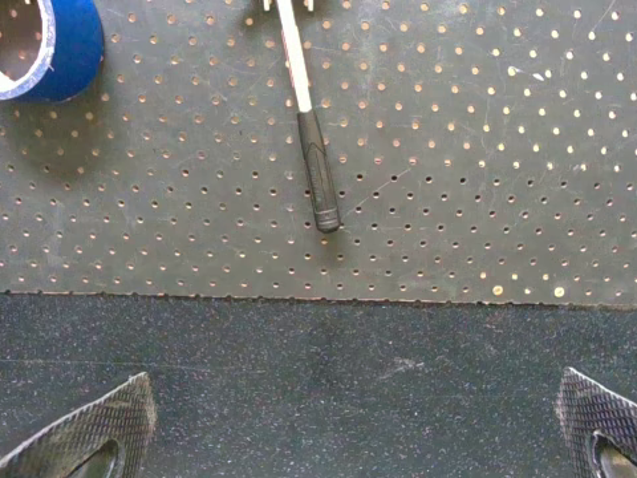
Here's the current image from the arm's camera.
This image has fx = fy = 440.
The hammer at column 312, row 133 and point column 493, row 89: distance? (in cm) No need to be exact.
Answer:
13 cm
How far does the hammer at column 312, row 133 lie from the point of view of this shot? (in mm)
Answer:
310 mm
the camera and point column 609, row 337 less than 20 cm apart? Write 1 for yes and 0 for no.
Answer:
0
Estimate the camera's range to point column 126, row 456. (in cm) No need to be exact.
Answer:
9 cm
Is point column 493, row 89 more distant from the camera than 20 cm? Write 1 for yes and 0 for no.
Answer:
1
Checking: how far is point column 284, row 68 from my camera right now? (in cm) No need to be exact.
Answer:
30 cm
